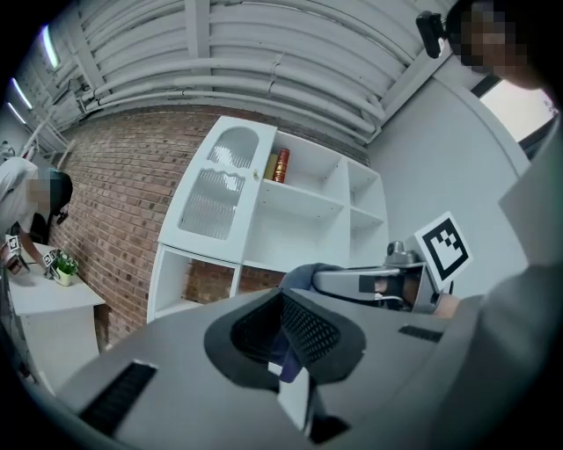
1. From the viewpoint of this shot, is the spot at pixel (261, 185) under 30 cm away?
no
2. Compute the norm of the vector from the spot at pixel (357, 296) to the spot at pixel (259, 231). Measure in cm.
61 cm
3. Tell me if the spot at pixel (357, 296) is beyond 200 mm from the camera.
no
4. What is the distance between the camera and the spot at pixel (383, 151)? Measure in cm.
I'd estimate 105 cm.
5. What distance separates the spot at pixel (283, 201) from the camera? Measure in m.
It's about 0.65 m away.
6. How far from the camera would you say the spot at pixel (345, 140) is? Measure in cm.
Its depth is about 122 cm.
